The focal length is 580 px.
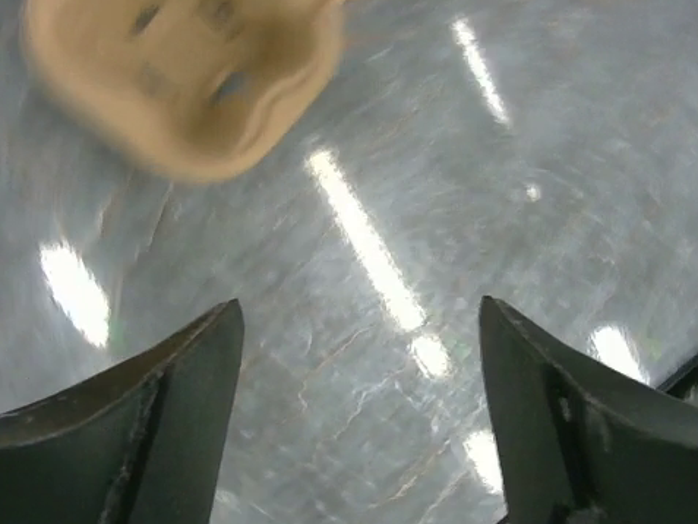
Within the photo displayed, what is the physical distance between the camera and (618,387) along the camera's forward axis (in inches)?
3.60

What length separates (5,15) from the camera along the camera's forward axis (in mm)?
237

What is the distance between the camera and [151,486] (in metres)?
0.089

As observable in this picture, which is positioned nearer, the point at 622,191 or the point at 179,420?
the point at 179,420

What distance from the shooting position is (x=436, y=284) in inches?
12.80

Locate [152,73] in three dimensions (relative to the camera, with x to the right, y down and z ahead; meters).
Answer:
(-0.089, -0.085, 0.258)

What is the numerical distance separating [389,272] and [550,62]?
0.522 ft

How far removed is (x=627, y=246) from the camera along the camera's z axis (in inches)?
14.59

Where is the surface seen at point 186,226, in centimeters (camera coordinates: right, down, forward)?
(-7.7, -1.7, 27.4)

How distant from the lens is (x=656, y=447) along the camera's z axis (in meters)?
0.061

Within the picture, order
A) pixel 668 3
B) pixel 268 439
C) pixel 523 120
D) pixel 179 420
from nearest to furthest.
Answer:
1. pixel 179 420
2. pixel 268 439
3. pixel 523 120
4. pixel 668 3

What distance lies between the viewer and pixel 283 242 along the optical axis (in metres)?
0.292

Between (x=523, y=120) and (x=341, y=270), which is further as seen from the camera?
(x=523, y=120)

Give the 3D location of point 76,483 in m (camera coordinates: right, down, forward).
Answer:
(-0.031, 0.025, 0.067)

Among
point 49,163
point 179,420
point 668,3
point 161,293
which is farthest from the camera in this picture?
point 668,3

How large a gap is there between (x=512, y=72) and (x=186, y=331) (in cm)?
26.9

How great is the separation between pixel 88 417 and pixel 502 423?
8.5 cm

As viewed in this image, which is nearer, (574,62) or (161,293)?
(161,293)

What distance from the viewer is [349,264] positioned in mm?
305

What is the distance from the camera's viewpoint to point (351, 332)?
311 mm

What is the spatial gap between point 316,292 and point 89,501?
232mm

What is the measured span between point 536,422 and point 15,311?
23.7cm

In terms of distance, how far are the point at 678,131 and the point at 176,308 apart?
33.7cm
